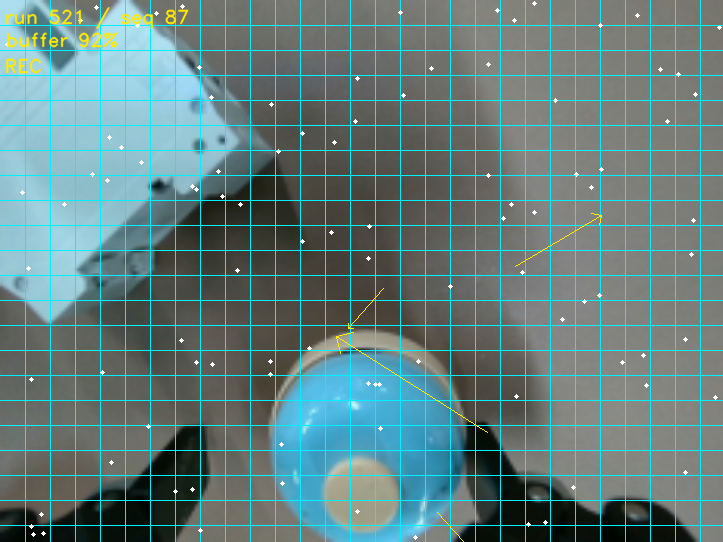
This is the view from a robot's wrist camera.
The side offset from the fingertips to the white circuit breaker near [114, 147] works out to 2.0 in to the left.
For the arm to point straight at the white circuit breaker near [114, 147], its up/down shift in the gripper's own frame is 3.8 in up.
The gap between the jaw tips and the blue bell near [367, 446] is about 2.2 in.
